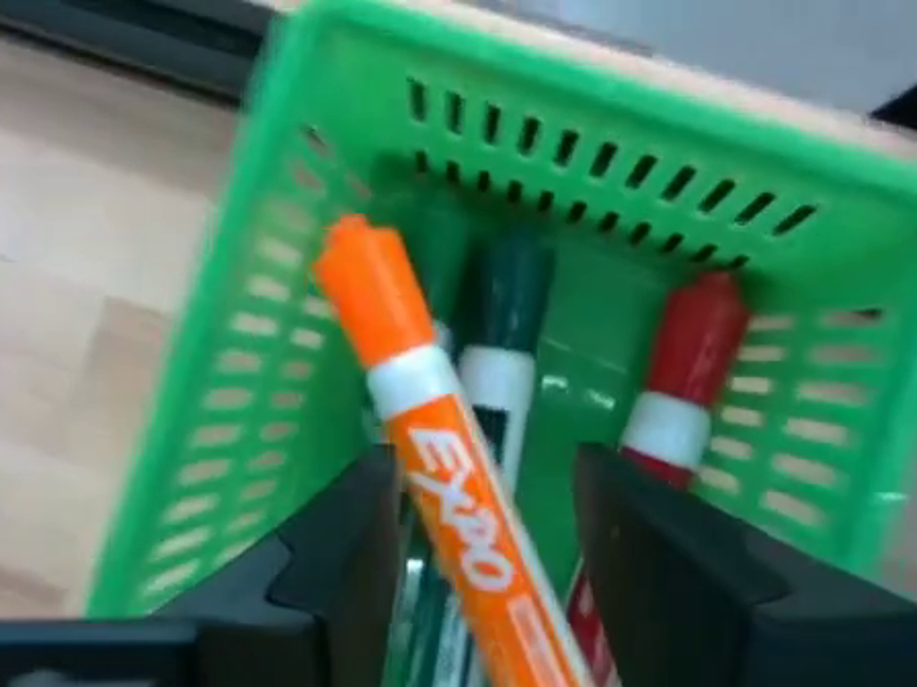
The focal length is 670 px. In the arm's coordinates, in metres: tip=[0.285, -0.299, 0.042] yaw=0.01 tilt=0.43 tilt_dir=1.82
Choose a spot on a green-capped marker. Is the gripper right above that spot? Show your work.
Green-capped marker: at (501, 331)
Going straight down, the gripper lands at: (500, 469)
Error right in the image ≈ 0.000 m
Error up in the image ≈ 0.027 m
Image right, in the arm's axes = (cos(yaw), sin(yaw)) = (cos(0.01), sin(0.01)) = (1.000, 0.010)
Image up, in the arm's axes = (-sin(yaw), cos(yaw)) = (-0.010, 1.000)
Move = error right × image right + error up × image up = 0.000 × (1.000, 0.010) + 0.027 × (-0.010, 1.000) = (0.000, 0.027) m
Goal = tip + move = (0.285, -0.299) + (0.000, 0.027) = (0.285, -0.272) m
Distance to move = √(0.000² + 0.027²) = 0.027 m
Lined up (within 0.02 m)? 0.027 ≥ 0.02, so no
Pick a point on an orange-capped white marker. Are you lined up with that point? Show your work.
Orange-capped white marker: at (450, 493)
Going straight down, the gripper lands at: (500, 469)
Error right in the image ≈ -0.009 m
Error up in the image ≈ -0.004 m
Image right, in the arm's axes = (cos(yaw), sin(yaw)) = (cos(0.01), sin(0.01)) = (1.000, 0.010)
Image up, in the arm's axes = (-sin(yaw), cos(yaw)) = (-0.010, 1.000)
Move = error right × image right + error up × image up = -0.009 × (1.000, 0.010) + (-0.004) × (-0.010, 1.000) = (-0.009, -0.004) m
Goal = tip + move = (0.285, -0.299) + (-0.009, -0.004) = (0.276, -0.303) m
Distance to move = √((-0.009)² + (-0.004)²) = 0.010 m
Lined up (within 0.02 m)? 0.010 < 0.02, so yes
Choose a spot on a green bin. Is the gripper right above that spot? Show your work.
Green bin: at (604, 85)
Going straight down, the gripper lands at: (500, 469)
Error right in the image ≈ 0.017 m
Error up in the image ≈ 0.061 m
Image right, in the arm's axes = (cos(yaw), sin(yaw)) = (cos(0.01), sin(0.01)) = (1.000, 0.010)
Image up, in the arm's axes = (-sin(yaw), cos(yaw)) = (-0.010, 1.000)
Move = error right × image right + error up × image up = 0.017 × (1.000, 0.010) + 0.061 × (-0.010, 1.000) = (0.016, 0.061) m
Goal = tip + move = (0.285, -0.299) + (0.016, 0.061) = (0.301, -0.238) m
Distance to move = √(0.016² + 0.061²) = 0.063 m
Lined up (within 0.02 m)? 0.063 ≥ 0.02, so no
